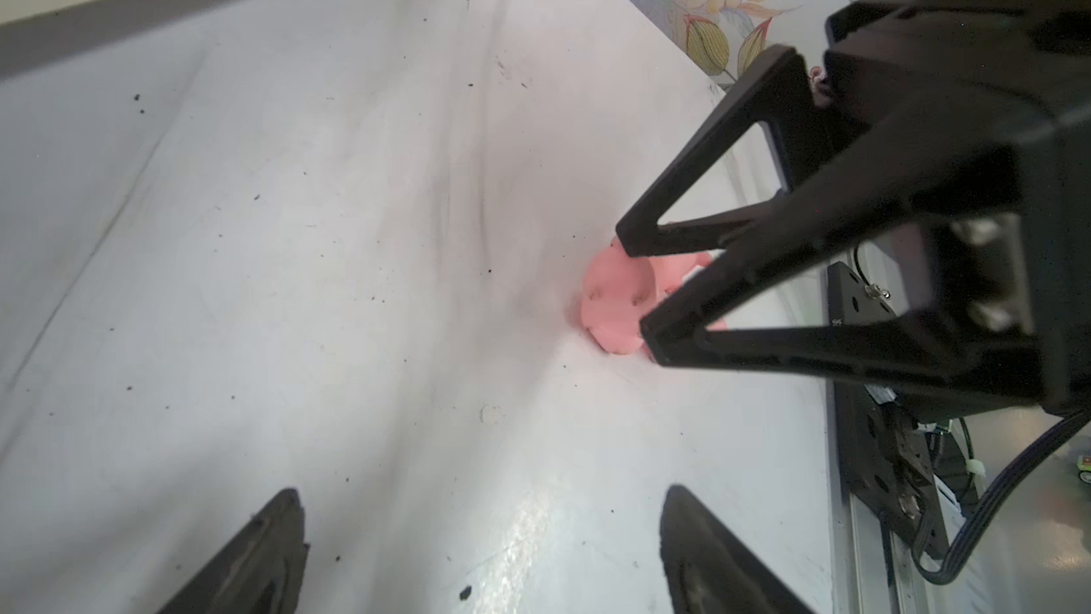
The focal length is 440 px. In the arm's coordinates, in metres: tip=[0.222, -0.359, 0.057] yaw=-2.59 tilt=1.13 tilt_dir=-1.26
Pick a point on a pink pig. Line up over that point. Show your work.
Pink pig: pixel (628, 284)
Where the gripper would land: (405, 539)
Error right in the picture ≈ 0.080 m
Error up in the picture ≈ 0.087 m
Picture right, in the arm's axes = (cos(yaw), sin(yaw)) = (cos(-2.59), sin(-2.59)) = (-0.852, -0.524)
Picture up, in the arm's axes = (-sin(yaw), cos(yaw)) = (0.524, -0.852)
Move = error right × picture right + error up × picture up = 0.080 × (-0.852, -0.524) + 0.087 × (0.524, -0.852) = (-0.023, -0.116) m
New position = tip + move = (0.222, -0.359) + (-0.023, -0.116) = (0.199, -0.475) m
Length of the move = √((-0.023)² + (-0.116)²) = 0.118 m
Lined up to begin with (within 0.02 m)? 0.118 ≥ 0.02, so no
